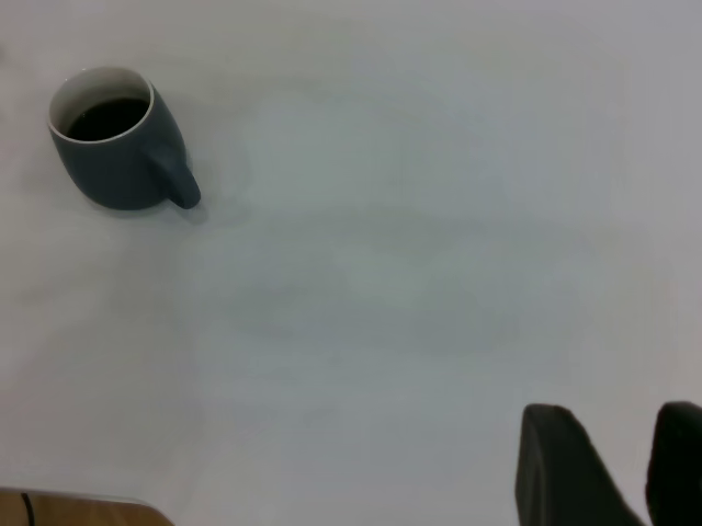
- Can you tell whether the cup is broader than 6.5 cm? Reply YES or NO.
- YES
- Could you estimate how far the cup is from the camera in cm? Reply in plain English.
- The picture puts the cup at a depth of 52.9 cm.
